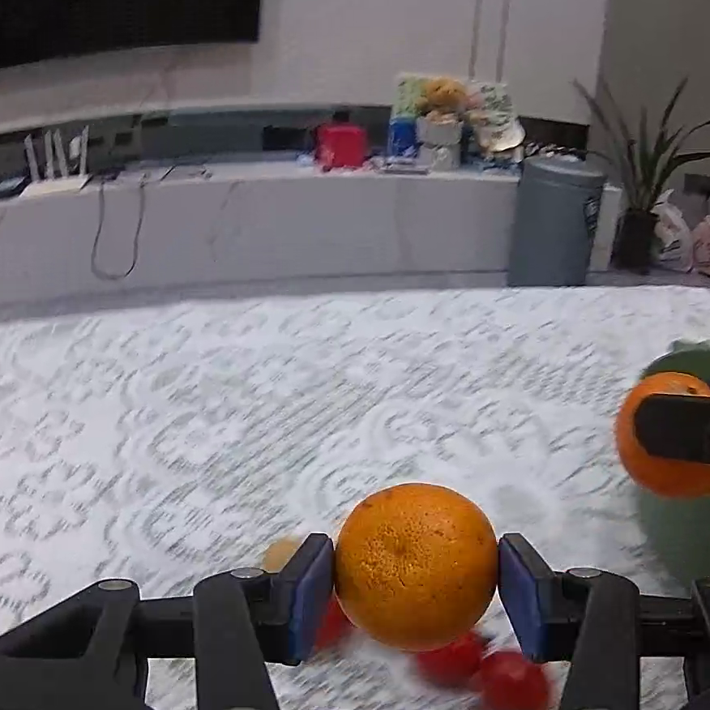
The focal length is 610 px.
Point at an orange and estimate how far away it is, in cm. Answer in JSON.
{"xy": [416, 570], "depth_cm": 13.4}
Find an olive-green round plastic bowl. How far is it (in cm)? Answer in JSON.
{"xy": [699, 537], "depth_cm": 24.6}
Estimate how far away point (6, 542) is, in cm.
27.0
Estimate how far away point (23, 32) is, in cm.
121.5
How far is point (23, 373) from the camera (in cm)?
41.8
